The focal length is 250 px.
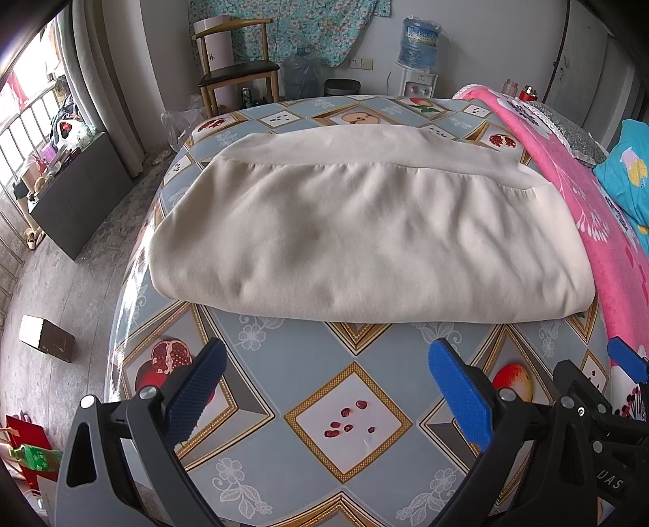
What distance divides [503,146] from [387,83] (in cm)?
156.8

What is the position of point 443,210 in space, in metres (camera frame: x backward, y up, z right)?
(-0.226, 0.062, 0.119)

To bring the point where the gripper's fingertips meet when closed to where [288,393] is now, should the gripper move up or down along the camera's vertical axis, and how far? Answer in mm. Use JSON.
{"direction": "down", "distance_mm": 54}

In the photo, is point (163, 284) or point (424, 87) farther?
point (424, 87)

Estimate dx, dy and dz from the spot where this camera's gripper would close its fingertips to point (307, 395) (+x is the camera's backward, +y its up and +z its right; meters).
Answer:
(-0.036, -0.056, -0.013)

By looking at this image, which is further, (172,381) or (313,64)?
(313,64)

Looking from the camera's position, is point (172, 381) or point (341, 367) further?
point (341, 367)

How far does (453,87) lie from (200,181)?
2.072 m

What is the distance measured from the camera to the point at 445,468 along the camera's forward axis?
5.12 inches

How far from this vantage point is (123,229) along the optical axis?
901 mm

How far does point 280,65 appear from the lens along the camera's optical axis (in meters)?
1.222

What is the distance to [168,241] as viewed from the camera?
18.9cm

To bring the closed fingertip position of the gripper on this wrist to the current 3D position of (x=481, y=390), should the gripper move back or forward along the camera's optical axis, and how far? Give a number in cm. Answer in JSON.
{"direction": "back", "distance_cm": 6.4}

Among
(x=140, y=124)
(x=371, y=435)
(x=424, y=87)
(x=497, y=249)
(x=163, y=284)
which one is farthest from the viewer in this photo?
(x=424, y=87)

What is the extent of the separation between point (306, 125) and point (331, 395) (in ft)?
1.322

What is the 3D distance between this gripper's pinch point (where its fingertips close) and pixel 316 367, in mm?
61

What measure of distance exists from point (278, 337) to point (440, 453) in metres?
0.160

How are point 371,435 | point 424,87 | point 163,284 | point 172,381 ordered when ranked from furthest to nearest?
point 424,87, point 163,284, point 371,435, point 172,381

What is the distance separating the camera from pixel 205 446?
13.9 centimetres

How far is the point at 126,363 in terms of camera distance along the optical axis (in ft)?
0.552

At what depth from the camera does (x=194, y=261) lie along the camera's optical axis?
187mm

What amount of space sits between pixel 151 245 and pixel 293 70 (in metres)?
1.647

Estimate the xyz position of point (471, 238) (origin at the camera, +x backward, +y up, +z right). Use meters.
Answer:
(-0.211, 0.033, 0.142)

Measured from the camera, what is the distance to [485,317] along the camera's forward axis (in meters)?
0.178

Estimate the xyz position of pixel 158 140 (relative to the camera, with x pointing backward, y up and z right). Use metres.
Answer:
(-1.196, 0.867, -1.090)

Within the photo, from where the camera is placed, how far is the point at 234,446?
142mm

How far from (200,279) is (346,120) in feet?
1.234
